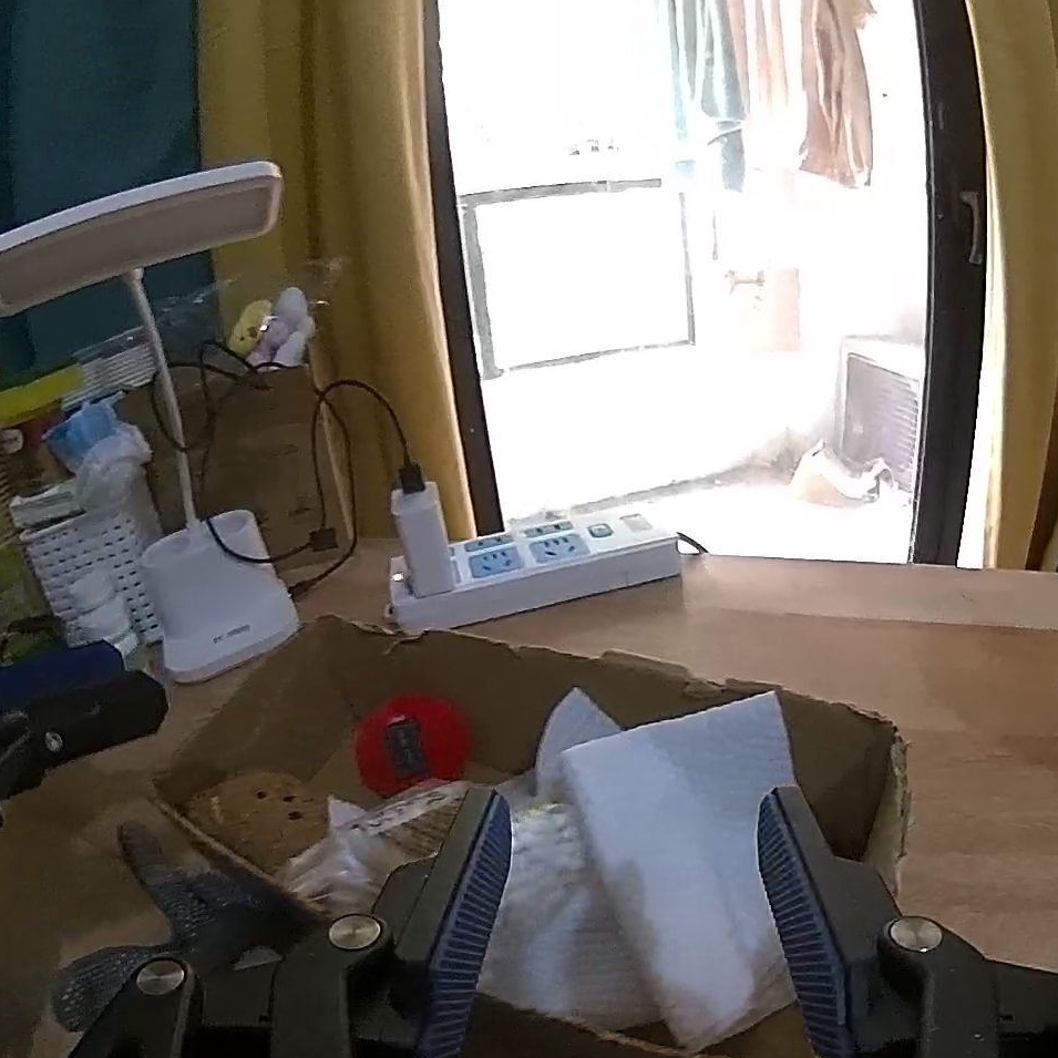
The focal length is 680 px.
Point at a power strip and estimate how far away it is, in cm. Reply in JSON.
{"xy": [541, 562], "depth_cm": 42.9}
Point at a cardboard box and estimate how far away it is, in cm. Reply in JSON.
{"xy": [295, 711], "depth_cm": 29.3}
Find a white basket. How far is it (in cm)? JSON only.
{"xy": [85, 542], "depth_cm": 36.8}
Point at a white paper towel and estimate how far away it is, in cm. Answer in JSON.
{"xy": [670, 797], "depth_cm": 21.9}
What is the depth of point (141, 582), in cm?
40.5
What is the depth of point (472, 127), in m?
1.426
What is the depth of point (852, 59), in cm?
107.5
